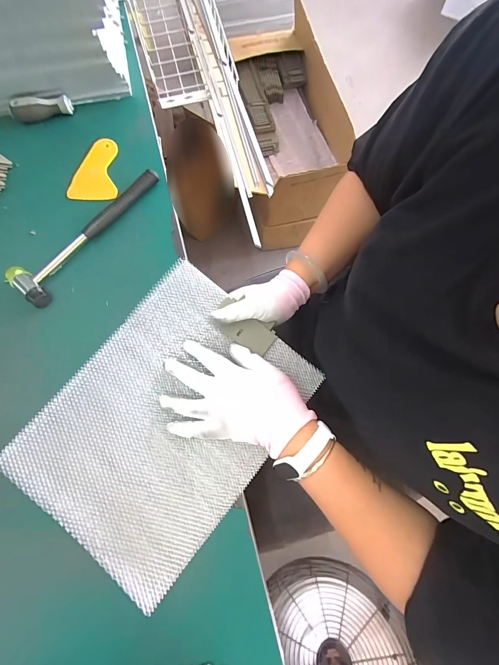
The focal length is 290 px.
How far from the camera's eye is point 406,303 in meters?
0.24

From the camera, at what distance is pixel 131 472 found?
35.9 cm

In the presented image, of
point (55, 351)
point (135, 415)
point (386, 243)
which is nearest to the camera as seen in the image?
point (386, 243)

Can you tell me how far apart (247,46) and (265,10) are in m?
0.43

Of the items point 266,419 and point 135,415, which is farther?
point 135,415

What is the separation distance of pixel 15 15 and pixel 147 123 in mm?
184

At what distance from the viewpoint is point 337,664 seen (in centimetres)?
69.4

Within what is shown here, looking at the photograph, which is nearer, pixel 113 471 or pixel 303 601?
pixel 113 471

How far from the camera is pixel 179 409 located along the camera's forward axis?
1.151 feet

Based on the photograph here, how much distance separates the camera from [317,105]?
1033mm

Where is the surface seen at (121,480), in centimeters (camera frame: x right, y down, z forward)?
(-15.3, 17.6, 35.6)

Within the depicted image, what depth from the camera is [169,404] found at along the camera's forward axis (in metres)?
0.35

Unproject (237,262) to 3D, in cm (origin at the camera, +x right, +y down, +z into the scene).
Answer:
(-5.1, -29.4, 122.5)

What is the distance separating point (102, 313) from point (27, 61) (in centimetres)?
34.9

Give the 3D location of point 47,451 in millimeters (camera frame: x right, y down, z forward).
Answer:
(-240, 141, 356)

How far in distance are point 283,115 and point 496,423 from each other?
108.3 cm

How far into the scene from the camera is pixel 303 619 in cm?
77.5

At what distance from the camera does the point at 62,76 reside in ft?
1.36

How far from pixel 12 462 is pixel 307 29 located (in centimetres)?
126.4

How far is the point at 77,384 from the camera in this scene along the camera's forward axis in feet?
1.23

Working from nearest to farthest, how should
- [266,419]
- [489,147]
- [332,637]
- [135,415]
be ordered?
[489,147], [266,419], [135,415], [332,637]

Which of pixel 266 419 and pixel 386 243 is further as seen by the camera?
pixel 266 419

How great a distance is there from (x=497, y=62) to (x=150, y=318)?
37.9 cm
